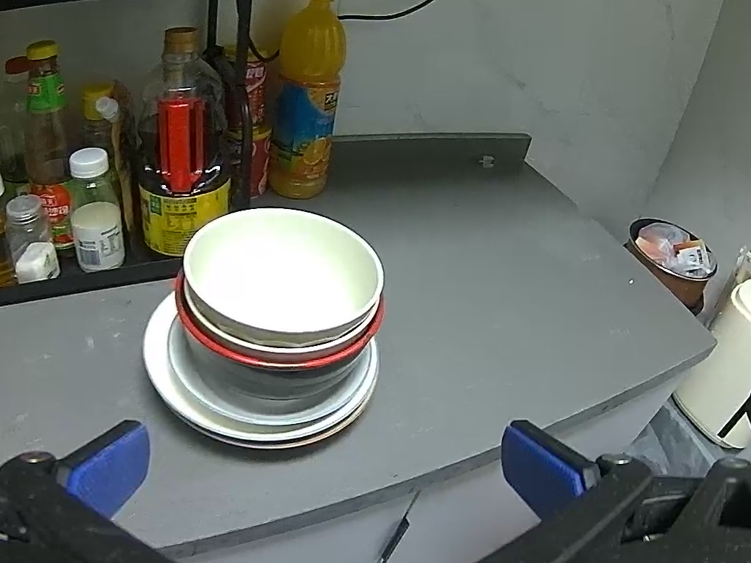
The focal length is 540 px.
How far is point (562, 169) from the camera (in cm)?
101.3
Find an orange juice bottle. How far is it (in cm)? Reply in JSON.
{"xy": [315, 35], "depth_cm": 57.5}
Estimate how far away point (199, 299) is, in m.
0.363
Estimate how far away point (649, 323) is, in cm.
61.2
